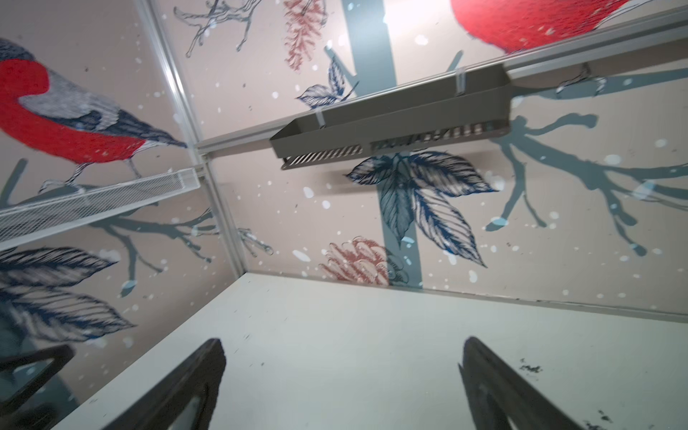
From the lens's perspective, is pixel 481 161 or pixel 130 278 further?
pixel 130 278

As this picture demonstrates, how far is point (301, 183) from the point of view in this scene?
2.228ft

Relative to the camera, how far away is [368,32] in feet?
1.601

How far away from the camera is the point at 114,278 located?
0.591m

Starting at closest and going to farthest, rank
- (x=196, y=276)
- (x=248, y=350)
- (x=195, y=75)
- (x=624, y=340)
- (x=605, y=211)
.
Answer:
(x=624, y=340) → (x=605, y=211) → (x=248, y=350) → (x=195, y=75) → (x=196, y=276)

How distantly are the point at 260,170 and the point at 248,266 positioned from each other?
364mm

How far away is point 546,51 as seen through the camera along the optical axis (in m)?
0.346

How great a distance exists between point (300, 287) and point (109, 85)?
681mm

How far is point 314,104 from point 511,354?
60.6cm

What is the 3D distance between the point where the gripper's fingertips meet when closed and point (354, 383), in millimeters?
379

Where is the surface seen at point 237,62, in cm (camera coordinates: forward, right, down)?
(63.2, -27.7, -36.5)

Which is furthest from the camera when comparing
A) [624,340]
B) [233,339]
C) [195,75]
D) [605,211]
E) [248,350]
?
[195,75]

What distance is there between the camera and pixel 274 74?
0.603 metres

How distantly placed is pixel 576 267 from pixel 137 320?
1.009 meters

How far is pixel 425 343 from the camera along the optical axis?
0.445m

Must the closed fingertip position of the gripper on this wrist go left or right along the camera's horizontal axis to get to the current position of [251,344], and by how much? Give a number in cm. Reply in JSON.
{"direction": "left", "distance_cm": 20.1}

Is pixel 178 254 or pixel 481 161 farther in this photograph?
pixel 178 254

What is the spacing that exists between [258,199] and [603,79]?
0.789 metres

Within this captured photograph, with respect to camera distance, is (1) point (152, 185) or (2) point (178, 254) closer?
(1) point (152, 185)

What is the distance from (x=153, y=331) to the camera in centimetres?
65.8

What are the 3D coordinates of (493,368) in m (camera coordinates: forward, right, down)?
(0.076, 0.047, 0.046)

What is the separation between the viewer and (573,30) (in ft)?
1.194

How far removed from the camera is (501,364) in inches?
3.02

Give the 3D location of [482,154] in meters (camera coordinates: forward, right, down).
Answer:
(0.472, 0.273, -0.103)

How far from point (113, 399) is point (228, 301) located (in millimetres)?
276

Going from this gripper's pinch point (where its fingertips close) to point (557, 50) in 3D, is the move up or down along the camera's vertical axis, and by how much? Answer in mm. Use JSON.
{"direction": "up", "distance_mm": 264}

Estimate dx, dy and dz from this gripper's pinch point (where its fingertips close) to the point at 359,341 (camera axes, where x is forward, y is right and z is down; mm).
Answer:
(385, 34, 191)
